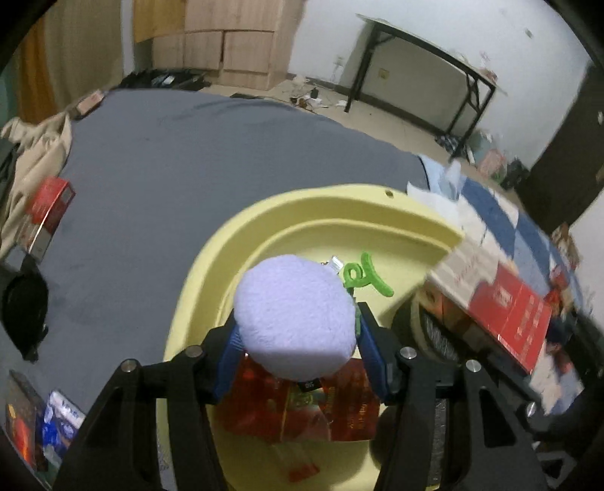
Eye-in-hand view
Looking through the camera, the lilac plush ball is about 94 millimetres away.
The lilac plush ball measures 52 millimetres across.
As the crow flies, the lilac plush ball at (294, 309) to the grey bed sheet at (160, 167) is 187 millimetres.
